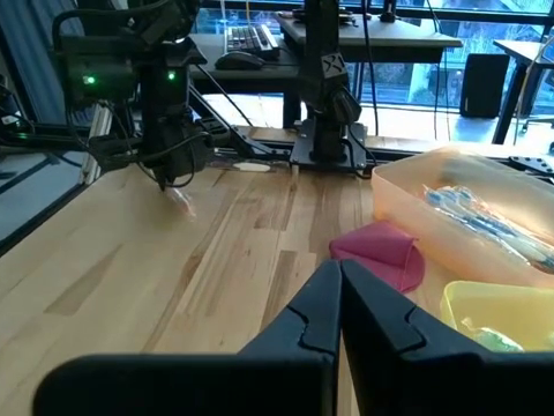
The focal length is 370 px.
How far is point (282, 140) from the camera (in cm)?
73.4
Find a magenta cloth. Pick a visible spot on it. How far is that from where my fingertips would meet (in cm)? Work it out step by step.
Where the fingertips would meet: at (344, 271), depth ≈ 10.9 cm
Magenta cloth: at (376, 244), depth ≈ 43.5 cm
Ahead = object depth - fingertip depth = 43.5 - 10.9 = 32.6 cm
Right of the fingertips ≈ 6.9 cm
Down from the fingertips ≈ 2.4 cm
Straight-line distance = √(ahead² + right² + down²) = √(32.6² + 6.9² + 2.4²) = 33.4 cm
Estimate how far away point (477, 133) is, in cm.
331.6
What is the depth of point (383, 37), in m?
1.078
